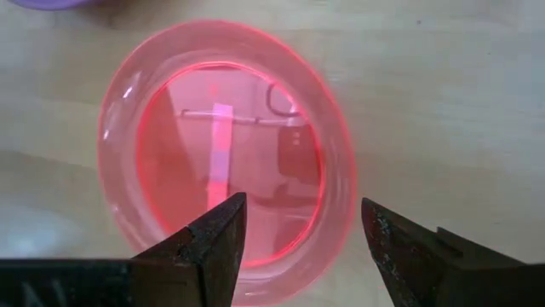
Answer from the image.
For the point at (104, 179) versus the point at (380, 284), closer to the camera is the point at (380, 284).
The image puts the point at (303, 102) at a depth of 13.6 cm.
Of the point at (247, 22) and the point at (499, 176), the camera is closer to the point at (499, 176).
